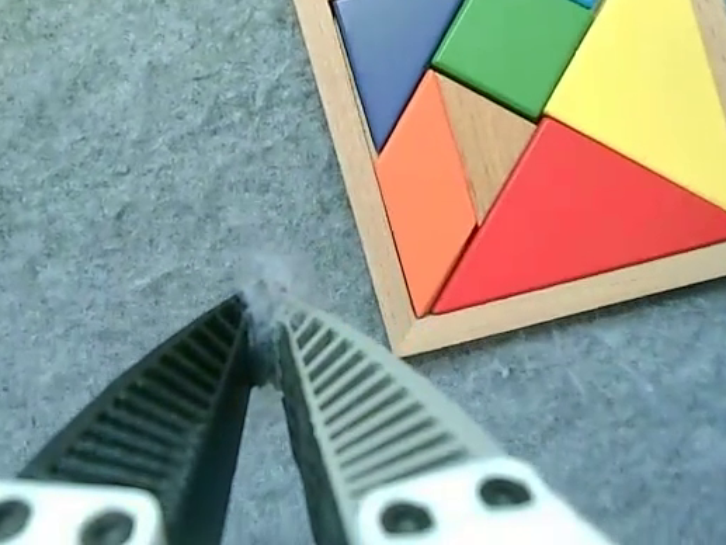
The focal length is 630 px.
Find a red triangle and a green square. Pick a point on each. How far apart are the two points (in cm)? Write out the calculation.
Red triangle: at (573, 224), depth ~ 18.5 cm
Green square: at (510, 31), depth ~ 18.6 cm
Gap across the image ~ 5.9 cm
Depth gap = 18.6 - 18.5 = 0.1 cm
Total distance = sqrt(gap across the image**2 + depth gap**2) = sqrt(5.9**2 + 0.1**2) = 5.9 cm
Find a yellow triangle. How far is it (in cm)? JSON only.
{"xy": [650, 82], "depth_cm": 18.3}
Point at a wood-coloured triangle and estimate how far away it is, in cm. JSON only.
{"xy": [487, 139], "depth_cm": 18.7}
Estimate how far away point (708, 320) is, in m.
0.189
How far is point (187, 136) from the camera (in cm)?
20.6
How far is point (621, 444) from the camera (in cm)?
19.1
